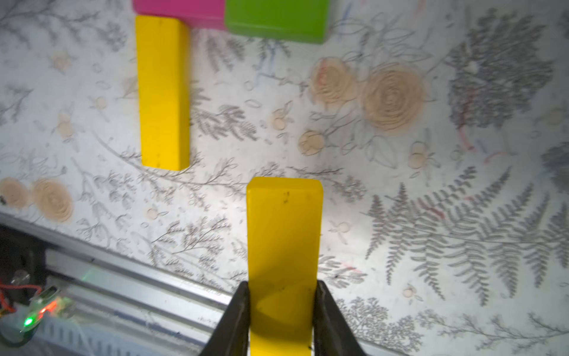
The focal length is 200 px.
Input: Find the depth of the spot at pixel (119, 150). Use cm.
Output: 16.2
Input: Distance of the spot at pixel (462, 84) from the lens, in cm?
Output: 12.5
Input: Compare the spot at pixel (443, 54) with the spot at pixel (89, 324): which one is closer to the camera?
Output: spot at pixel (443, 54)
Input: Taking 6 centimetres as the threshold, is the spot at pixel (463, 55) beyond it from the camera? Return a boolean.
Output: true
Input: Could you estimate how far the spot at pixel (366, 70) is from the camera, in cm?
Output: 12.9
